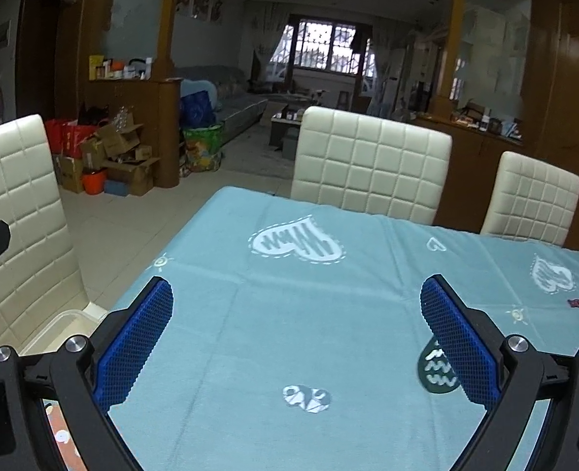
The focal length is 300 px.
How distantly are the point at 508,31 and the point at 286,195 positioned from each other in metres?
2.509

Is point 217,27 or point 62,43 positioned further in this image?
point 217,27

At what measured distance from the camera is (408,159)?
72.0 cm

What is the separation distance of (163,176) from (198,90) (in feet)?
3.125

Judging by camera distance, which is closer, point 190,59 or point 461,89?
point 461,89

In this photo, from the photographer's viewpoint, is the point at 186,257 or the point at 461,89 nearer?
the point at 186,257

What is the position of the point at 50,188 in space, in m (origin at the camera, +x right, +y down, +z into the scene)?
(-0.519, -0.083, 0.503)

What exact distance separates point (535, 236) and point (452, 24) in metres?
1.596

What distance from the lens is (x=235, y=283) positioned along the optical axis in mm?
442

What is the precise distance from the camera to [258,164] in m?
3.031

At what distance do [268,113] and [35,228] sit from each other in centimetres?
447.7

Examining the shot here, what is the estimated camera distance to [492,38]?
1765 millimetres

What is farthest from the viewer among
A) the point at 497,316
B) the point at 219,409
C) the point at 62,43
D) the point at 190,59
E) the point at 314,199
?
the point at 190,59

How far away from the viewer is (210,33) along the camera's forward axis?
3.842 meters

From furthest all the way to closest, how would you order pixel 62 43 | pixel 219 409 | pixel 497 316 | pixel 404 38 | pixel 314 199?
pixel 404 38, pixel 62 43, pixel 314 199, pixel 497 316, pixel 219 409

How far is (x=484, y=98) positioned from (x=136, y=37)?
3149 mm

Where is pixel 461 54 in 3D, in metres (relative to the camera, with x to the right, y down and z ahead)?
(1.455, -1.467, 1.914)

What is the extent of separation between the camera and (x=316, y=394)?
30.3 centimetres

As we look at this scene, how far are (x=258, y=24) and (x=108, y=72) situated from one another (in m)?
3.663

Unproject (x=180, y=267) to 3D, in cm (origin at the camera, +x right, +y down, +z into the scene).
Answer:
(-16.9, 5.2, 45.0)

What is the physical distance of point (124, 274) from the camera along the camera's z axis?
4.776 ft

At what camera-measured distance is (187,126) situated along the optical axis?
2.555 meters

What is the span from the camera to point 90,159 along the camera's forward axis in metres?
1.976
